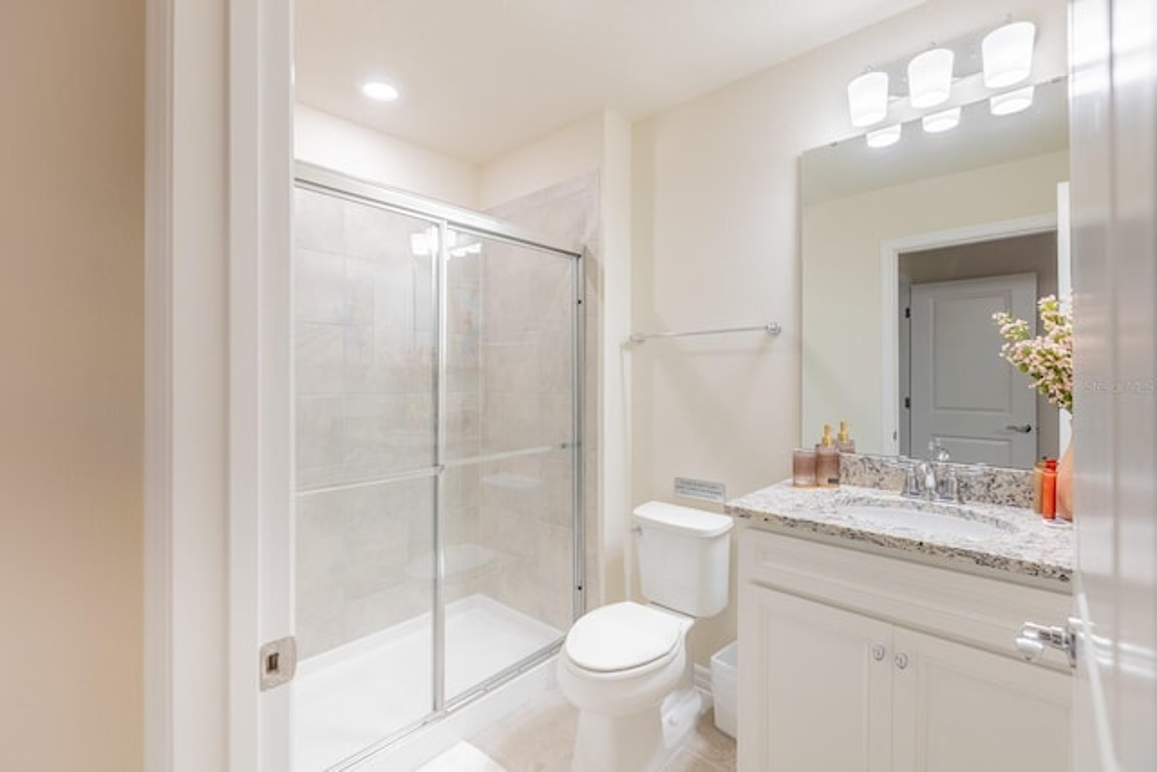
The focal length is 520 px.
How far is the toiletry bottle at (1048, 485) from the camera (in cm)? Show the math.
Edges: (1048, 459), (1047, 519)
Physical size ≈ 15.3 cm
Apparent size = √((1048 − 1047)² + (519 − 459)²) = 60 px
Depth = focal length × physical size ÷ apparent size = 520 × 15.3 ÷ 60 = 132.6 cm
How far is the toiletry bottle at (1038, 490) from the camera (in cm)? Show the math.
Edges: (1038, 461), (1036, 514)
Physical size ≈ 13.8 cm
Apparent size = √((1038 − 1036)² + (514 − 461)²) = 53 px
Depth = focal length × physical size ÷ apparent size = 520 × 13.8 ÷ 53 = 135.4 cm
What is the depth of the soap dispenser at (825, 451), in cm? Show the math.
Edges: (826, 424), (827, 487)
Physical size ≈ 20.7 cm
Apparent size = √((827 − 826)² + (487 − 424)²) = 63 px
Depth = focal length × physical size ÷ apparent size = 520 × 20.7 ÷ 63 = 170.9 cm
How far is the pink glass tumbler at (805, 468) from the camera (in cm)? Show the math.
Edges: (803, 448), (803, 487)
Physical size ≈ 13.0 cm
Apparent size = 487 − 448 = 39 px
Depth = focal length × physical size ÷ apparent size = 520 × 13.0 ÷ 39 = 173.3 cm
